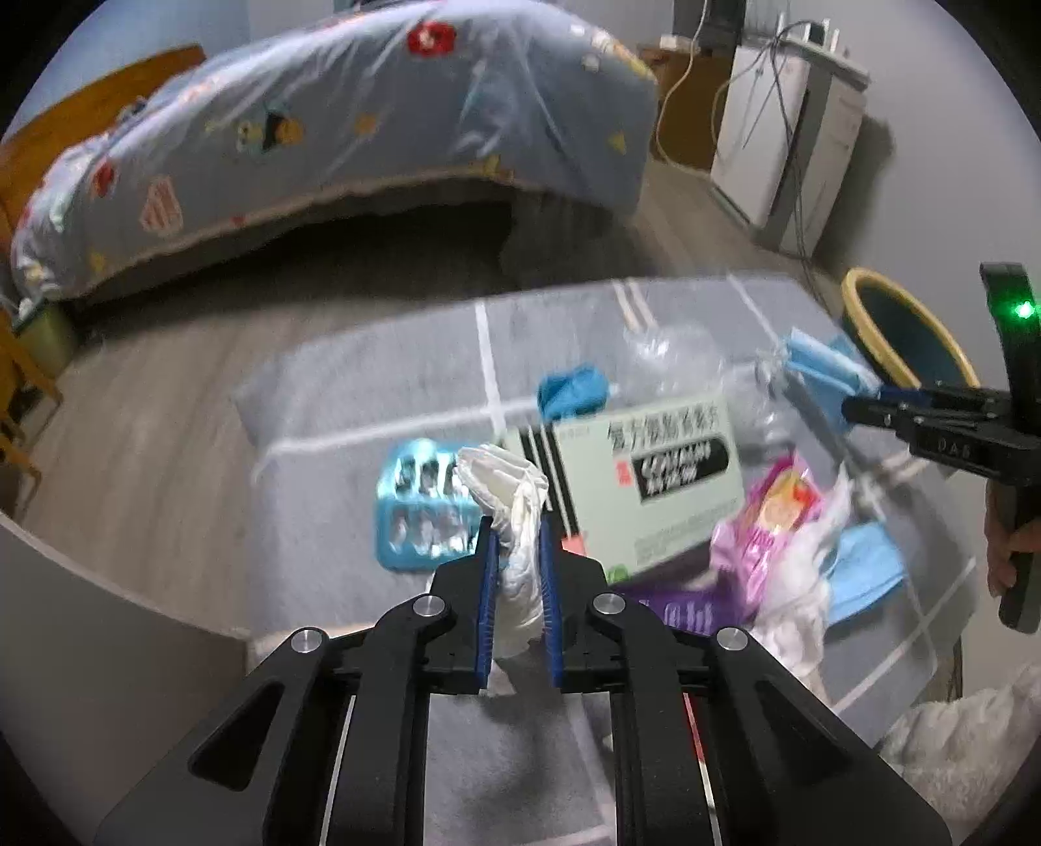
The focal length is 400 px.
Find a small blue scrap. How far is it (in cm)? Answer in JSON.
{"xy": [580, 392], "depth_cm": 19.8}
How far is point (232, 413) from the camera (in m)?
0.523
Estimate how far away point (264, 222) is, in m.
0.593
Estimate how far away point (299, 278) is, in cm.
72.3
